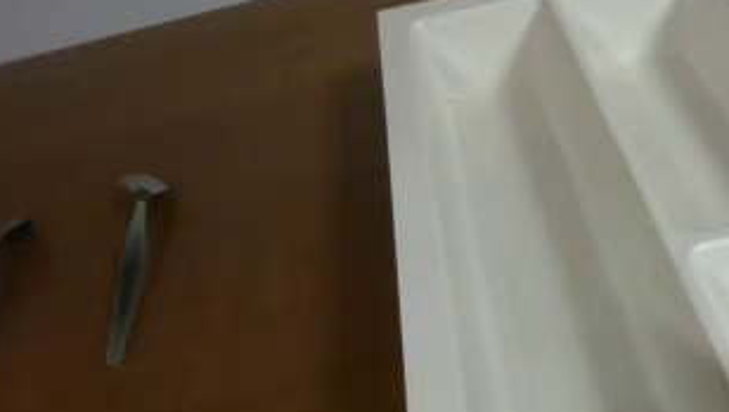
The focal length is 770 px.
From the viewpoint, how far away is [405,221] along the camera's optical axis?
0.31m

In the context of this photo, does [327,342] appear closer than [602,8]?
Yes

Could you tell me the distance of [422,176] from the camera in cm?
32.6

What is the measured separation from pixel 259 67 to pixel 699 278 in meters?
0.35

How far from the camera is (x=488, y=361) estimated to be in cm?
29.8

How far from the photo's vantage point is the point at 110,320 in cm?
37.0

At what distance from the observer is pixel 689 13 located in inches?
15.54

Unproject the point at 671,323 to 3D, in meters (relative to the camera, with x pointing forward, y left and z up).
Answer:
(0.255, -0.107, -0.041)

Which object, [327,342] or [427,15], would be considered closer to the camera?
[327,342]

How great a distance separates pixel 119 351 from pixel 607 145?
233 millimetres

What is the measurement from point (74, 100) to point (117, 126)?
0.07m

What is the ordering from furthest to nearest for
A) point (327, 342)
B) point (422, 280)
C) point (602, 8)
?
point (602, 8) > point (327, 342) > point (422, 280)

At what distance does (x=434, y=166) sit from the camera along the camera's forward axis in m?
0.33

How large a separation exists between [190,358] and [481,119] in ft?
0.65

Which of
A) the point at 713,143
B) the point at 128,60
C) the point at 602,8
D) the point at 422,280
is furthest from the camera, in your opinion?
the point at 128,60

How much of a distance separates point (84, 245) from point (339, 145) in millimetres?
143

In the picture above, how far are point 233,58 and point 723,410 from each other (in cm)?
41.7

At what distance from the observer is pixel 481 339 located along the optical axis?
0.30 m

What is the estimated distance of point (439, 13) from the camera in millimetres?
425

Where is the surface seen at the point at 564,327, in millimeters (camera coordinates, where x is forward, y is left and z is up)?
(302, -81, -49)

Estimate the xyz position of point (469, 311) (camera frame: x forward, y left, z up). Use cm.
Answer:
(30.5, -4.3, -4.2)

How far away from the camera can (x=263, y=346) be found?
0.33 meters

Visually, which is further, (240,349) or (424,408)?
(240,349)
